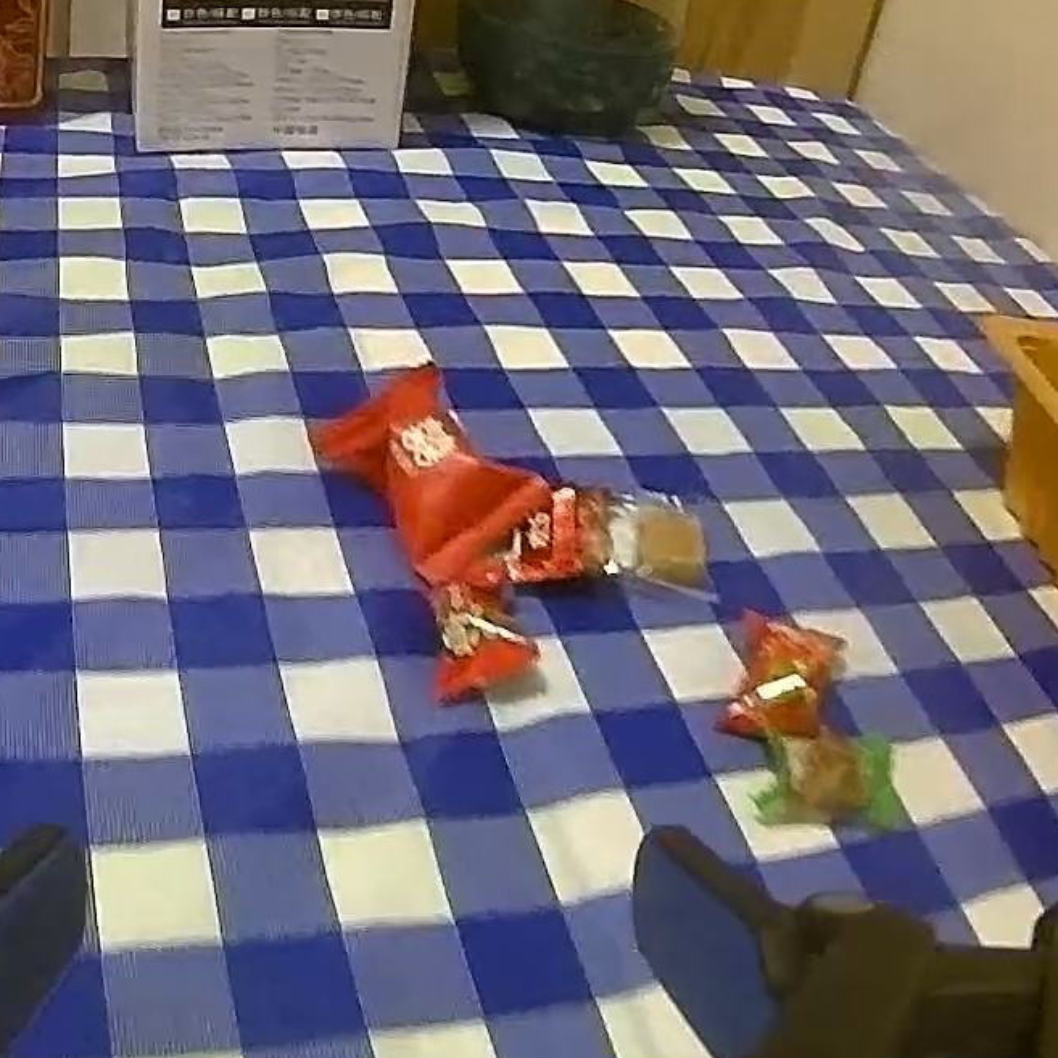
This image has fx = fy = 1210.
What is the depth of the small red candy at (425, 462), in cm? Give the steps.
Actual size ≈ 6.3 cm
Edges: (370, 397), (497, 546)
Apparent size = √((497 − 370)² + (546 − 397)²) = 196 px
Depth = focal length × actual size / apparent size = 1210 × 6.3 / 196 = 38.9 cm
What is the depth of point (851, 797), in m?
0.30
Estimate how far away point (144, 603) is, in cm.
33.4
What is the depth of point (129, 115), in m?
0.59
